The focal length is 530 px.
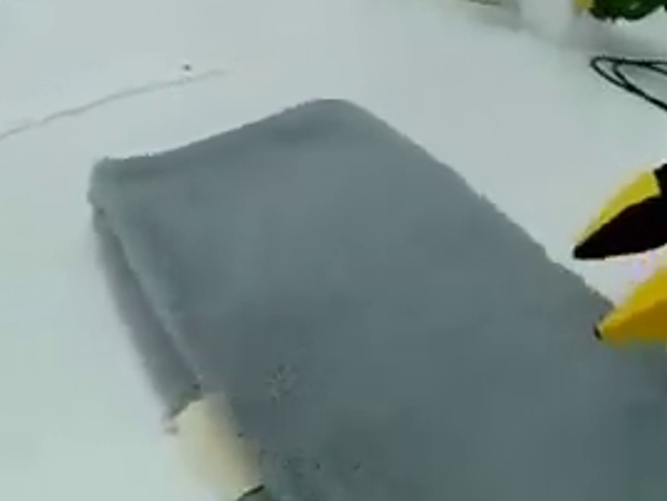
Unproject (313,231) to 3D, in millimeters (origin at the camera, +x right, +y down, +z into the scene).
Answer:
(-9, -9, 247)

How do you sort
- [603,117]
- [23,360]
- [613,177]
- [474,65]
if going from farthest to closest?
[474,65] → [603,117] → [613,177] → [23,360]

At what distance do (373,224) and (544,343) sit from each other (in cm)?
9.9

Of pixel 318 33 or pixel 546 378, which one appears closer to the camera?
pixel 546 378

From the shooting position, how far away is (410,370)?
0.633 ft

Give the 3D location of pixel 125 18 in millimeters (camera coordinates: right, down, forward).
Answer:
(-250, -279, 553)

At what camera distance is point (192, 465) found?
16.9cm

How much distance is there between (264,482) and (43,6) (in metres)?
0.77

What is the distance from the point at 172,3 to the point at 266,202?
0.48 metres

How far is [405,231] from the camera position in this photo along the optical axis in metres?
0.26

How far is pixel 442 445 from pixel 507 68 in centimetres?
44.7

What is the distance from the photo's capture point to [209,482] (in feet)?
0.54

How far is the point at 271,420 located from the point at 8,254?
174mm

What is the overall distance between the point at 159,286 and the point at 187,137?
0.500 ft

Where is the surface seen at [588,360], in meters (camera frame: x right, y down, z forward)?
(0.109, 0.046, 0.204)

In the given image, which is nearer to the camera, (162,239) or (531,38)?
(162,239)

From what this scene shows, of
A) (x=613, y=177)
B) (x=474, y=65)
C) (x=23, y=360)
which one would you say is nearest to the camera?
(x=23, y=360)

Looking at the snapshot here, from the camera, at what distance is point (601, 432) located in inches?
6.96

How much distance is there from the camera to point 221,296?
0.21 m

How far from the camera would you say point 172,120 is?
1.158 feet

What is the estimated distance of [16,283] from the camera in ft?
0.74

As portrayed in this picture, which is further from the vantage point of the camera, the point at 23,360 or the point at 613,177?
the point at 613,177

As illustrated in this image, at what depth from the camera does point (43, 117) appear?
13.95 inches
